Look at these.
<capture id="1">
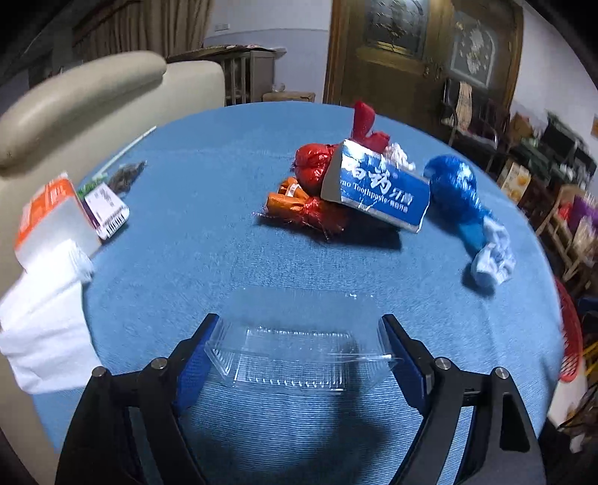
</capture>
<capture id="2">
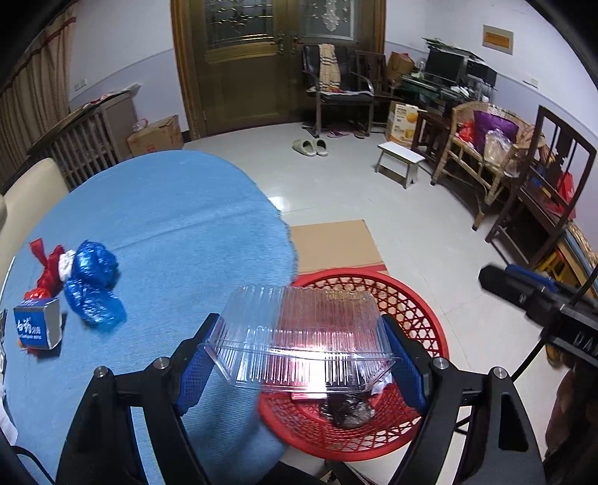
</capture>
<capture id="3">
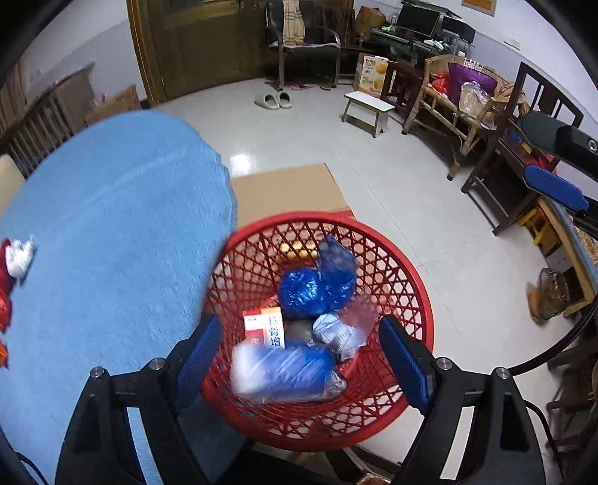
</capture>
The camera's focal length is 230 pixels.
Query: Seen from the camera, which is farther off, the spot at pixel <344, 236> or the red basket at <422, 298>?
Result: I'd go with the spot at pixel <344, 236>.
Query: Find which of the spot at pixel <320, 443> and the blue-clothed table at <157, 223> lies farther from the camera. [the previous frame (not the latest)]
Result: The more distant is the blue-clothed table at <157, 223>.
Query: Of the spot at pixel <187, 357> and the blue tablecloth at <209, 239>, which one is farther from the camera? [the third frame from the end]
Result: the blue tablecloth at <209, 239>
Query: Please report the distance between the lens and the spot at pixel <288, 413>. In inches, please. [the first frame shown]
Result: I'd estimate 4.2 in.
